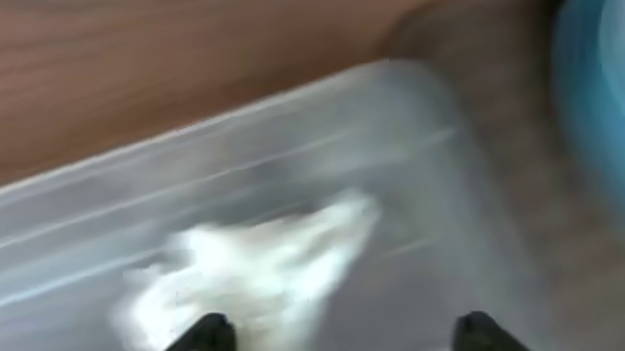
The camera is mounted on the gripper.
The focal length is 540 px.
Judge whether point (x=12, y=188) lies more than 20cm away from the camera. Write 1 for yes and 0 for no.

1

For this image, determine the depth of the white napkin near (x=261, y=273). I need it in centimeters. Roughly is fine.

Along the camera's viewing axis, the white napkin near (x=261, y=273) is 22cm out.

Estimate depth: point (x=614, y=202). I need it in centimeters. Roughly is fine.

From where the picture was taken, point (x=614, y=202) is about 23cm away.

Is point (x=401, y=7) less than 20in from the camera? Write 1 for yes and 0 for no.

1

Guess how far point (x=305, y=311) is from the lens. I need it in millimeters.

Looking through the camera, point (x=305, y=311) is about 229mm away.

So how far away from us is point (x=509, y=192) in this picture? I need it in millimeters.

Relative to the camera, point (x=509, y=192) sits at a depth of 237mm.

